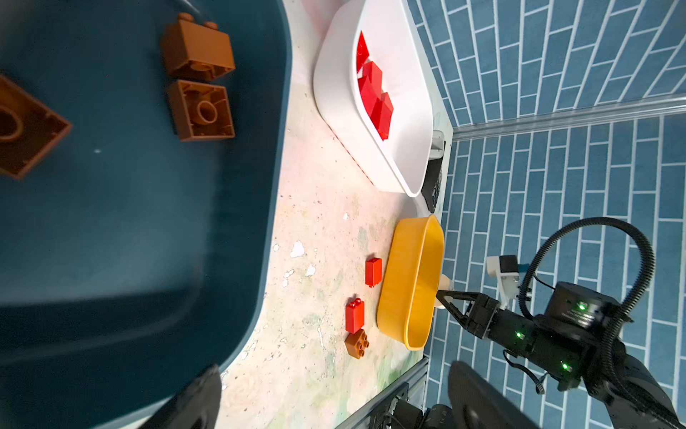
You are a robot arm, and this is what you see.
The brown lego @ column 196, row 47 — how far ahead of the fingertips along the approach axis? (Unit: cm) 12.1 centimetres
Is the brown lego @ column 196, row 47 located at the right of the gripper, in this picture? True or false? false
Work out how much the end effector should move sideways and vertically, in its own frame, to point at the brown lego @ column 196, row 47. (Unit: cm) left 8.2 centimetres, up 11.8 centimetres
